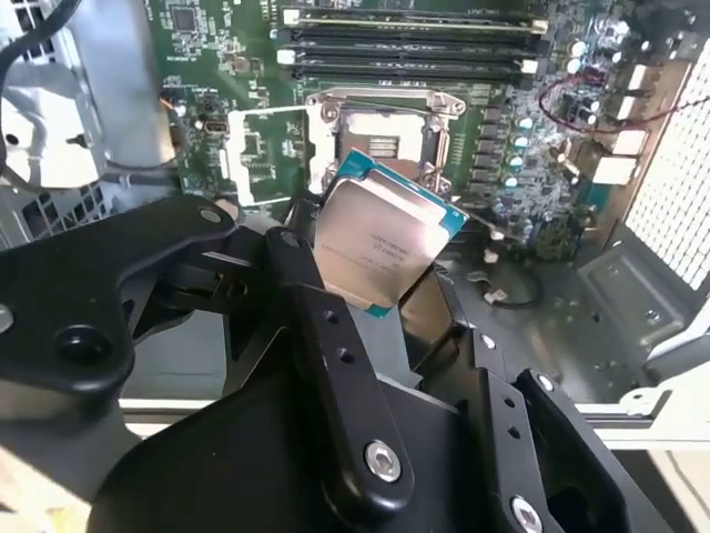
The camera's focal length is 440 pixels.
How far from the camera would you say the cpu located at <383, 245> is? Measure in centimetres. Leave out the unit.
14.5
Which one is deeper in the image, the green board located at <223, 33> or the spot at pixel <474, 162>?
spot at pixel <474, 162>
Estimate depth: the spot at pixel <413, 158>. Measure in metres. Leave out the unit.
0.299
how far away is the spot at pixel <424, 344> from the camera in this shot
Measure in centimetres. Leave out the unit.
13.6
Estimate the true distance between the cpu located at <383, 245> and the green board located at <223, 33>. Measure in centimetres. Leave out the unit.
19.4
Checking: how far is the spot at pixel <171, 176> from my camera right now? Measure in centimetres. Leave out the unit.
32.6
